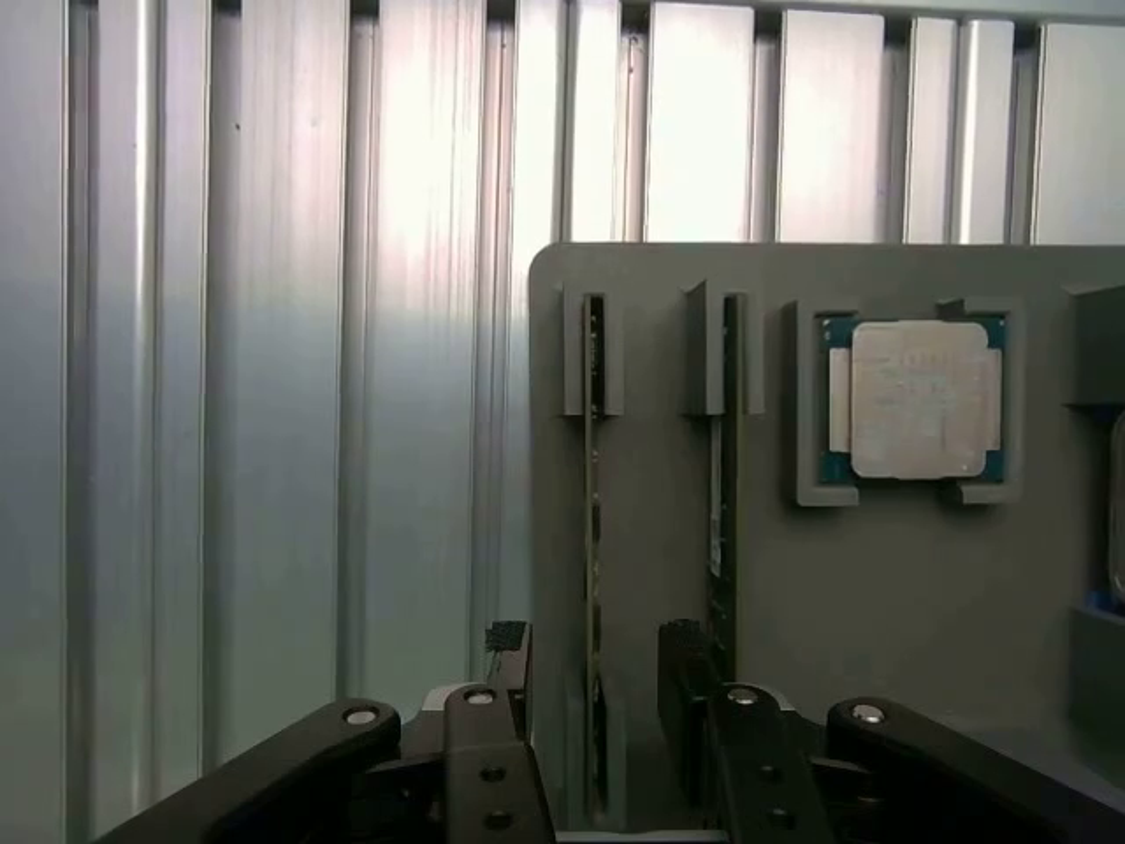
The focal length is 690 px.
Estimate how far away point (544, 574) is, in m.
0.200
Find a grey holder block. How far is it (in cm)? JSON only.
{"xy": [811, 378], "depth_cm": 19.0}
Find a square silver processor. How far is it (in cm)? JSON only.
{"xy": [923, 373], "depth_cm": 18.8}
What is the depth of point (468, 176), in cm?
20.4
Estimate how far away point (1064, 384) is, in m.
0.203
